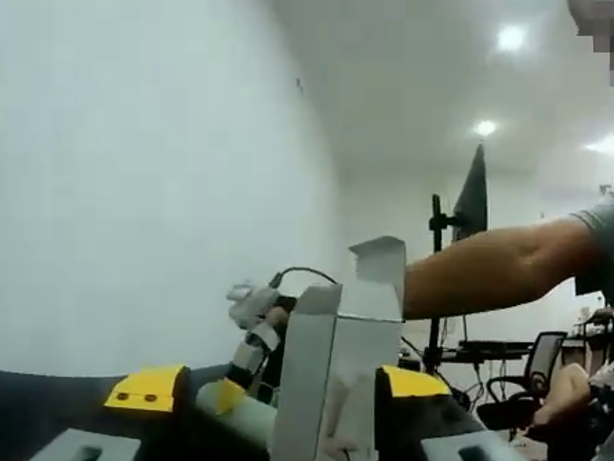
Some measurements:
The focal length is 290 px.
- the spot at pixel (x=286, y=420) depth: 20.3 cm
- direct distance the spot at pixel (x=84, y=95)–the spot at pixel (x=286, y=420): 59.7 cm
- depth to the spot at pixel (x=473, y=360): 73.4 cm
